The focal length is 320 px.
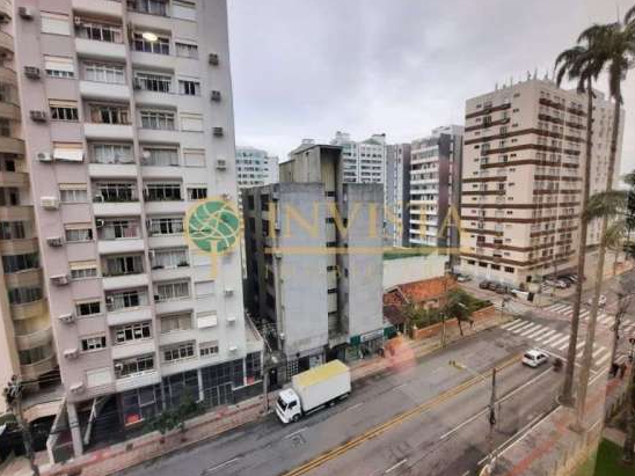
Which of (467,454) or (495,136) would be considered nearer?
(467,454)

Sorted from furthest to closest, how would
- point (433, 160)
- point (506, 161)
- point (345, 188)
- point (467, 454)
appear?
1. point (433, 160)
2. point (506, 161)
3. point (345, 188)
4. point (467, 454)

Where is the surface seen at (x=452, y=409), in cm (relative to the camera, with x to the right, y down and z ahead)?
(555, 702, 1273)

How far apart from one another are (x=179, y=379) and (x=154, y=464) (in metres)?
2.88

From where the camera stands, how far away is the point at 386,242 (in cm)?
2961

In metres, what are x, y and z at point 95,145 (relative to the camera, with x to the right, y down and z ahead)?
(-7.76, -3.26, 11.35)

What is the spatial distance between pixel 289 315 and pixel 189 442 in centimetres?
610

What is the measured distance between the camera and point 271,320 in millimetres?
17515

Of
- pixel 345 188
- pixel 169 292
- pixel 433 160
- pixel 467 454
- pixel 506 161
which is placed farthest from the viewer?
pixel 433 160

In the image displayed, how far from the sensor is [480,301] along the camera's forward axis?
22448 mm

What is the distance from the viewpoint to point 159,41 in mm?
11942

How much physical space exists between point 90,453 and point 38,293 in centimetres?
645

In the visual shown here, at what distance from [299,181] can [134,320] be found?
9.64 meters

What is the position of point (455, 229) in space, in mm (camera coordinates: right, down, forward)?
(14123, -834, 31517)

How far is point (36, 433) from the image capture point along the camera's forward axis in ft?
40.7

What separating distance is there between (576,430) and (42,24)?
20565 millimetres

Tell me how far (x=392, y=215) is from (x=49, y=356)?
33.4 m

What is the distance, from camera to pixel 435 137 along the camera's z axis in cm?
3401

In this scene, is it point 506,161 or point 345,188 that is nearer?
point 345,188

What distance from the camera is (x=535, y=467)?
967 cm

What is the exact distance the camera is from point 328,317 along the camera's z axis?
1706 centimetres

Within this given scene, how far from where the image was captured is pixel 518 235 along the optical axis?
24.2 metres

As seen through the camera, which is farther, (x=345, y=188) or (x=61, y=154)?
(x=345, y=188)
